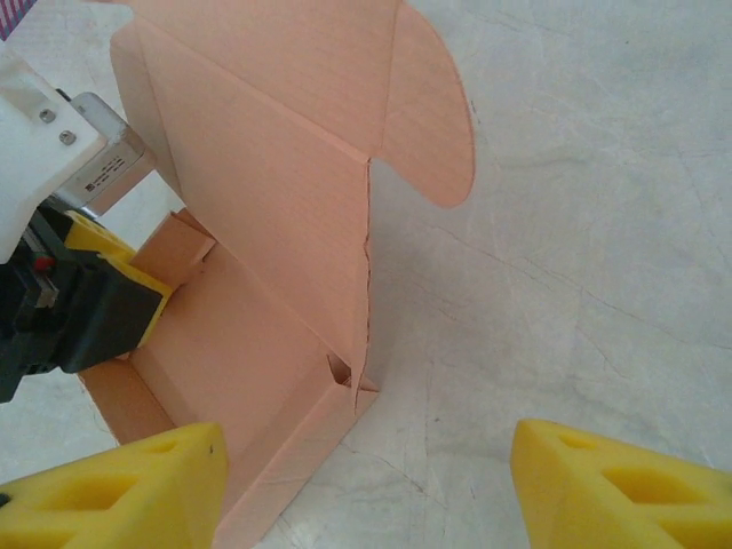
[request] sideways and vertical correction to aim the gripper at the cardboard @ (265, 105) (mm)?
[reply] left: 32; up: 58
[request] Along the gripper's pointing direction, how far is the fingertip plane from the cardboard (mm)? Leave out the unit.
[reply] 82
